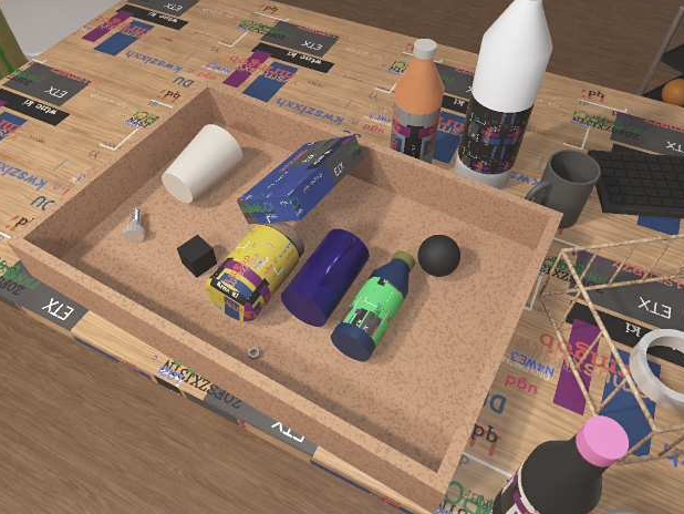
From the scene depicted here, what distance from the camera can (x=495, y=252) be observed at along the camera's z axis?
0.776 meters

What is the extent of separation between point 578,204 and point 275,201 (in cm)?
42.4

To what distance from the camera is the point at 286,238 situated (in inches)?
27.55

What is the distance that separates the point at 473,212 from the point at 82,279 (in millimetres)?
525

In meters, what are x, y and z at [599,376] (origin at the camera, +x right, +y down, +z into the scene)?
(0.310, 0.143, 0.665)

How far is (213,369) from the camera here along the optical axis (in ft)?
2.026

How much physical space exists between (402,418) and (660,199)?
0.527 meters

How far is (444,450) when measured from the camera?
0.609 m

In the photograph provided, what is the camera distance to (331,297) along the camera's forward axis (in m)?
0.669

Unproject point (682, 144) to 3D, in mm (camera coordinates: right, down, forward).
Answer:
(576, -190, 920)

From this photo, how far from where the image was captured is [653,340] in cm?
67.1

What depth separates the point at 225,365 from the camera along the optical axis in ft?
1.940

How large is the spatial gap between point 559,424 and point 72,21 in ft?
5.709

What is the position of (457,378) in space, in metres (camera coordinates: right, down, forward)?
(0.138, 0.144, 0.660)

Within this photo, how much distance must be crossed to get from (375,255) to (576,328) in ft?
0.909

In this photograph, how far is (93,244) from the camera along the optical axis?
783 millimetres

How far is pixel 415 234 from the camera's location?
79.5 centimetres

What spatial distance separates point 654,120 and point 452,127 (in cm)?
36.2
